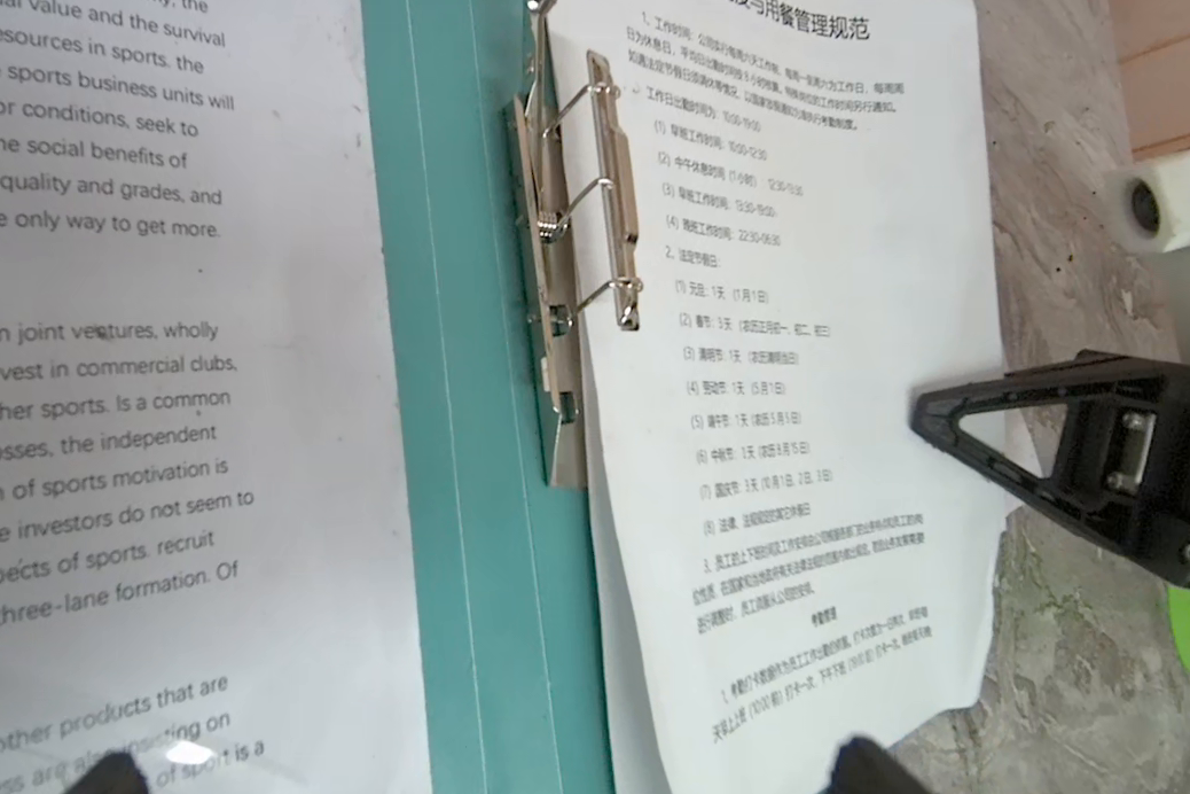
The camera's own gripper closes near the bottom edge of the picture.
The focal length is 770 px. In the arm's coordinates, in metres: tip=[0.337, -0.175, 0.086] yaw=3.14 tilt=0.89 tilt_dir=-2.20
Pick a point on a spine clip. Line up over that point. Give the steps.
Spine clip: pixel (571, 210)
Where the gripper would land: (264, 689)
Error right in the image ≈ 0.071 m
Error up in the image ≈ 0.104 m
Image right, in the arm's axes = (cos(yaw), sin(yaw)) = (cos(3.14), sin(3.14)) = (-1.000, 0.002)
Image up, in the arm's axes = (-sin(yaw), cos(yaw)) = (-0.002, -1.000)
Move = error right × image right + error up × image up = 0.071 × (-1.000, 0.002) + 0.104 × (-0.002, -1.000) = (-0.071, -0.104) m
New position = tip + move = (0.337, -0.175) + (-0.071, -0.104) = (0.266, -0.279) m
Length of the move = √((-0.071)² + (-0.104)²) = 0.126 m
Lined up before moving (within 0.02 m)? 0.126 ≥ 0.02, so no
